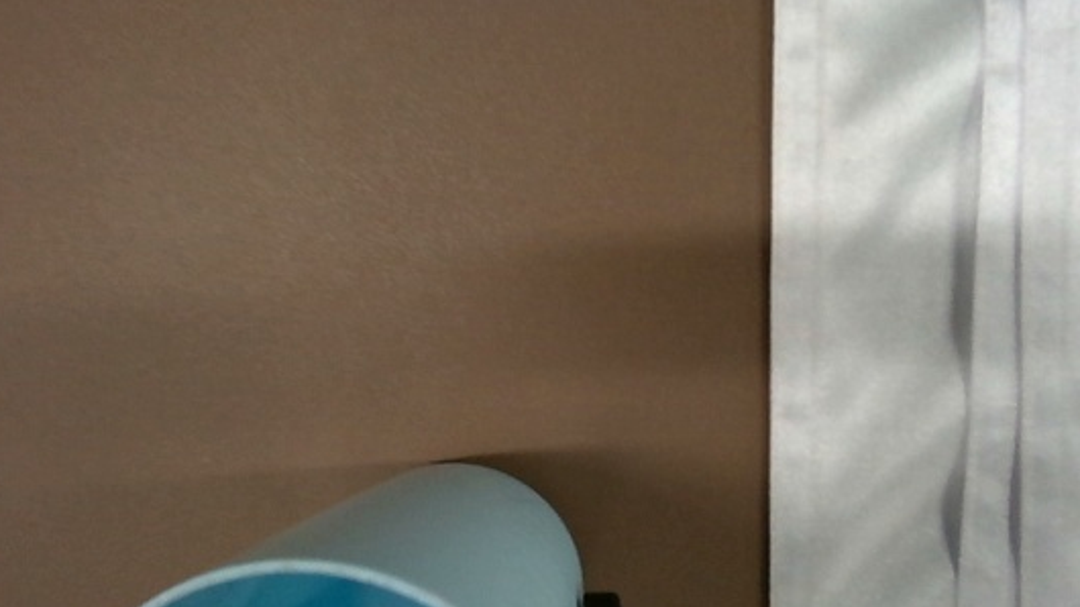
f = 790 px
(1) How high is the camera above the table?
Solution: 0.178m
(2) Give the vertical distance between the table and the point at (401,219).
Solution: 0.000m
